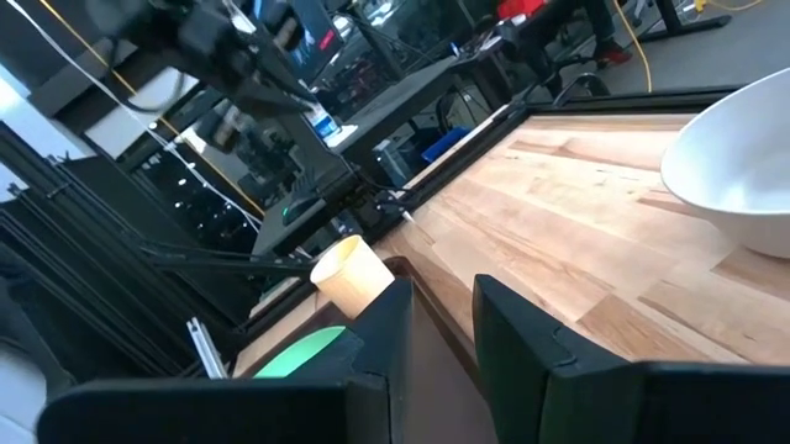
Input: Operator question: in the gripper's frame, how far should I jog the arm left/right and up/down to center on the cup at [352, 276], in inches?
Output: 3 in to the left / 7 in down
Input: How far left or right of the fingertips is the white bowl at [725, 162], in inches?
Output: 10 in to the right
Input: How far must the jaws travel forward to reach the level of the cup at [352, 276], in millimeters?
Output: 351 mm
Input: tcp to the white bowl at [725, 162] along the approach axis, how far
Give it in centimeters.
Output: 22 cm
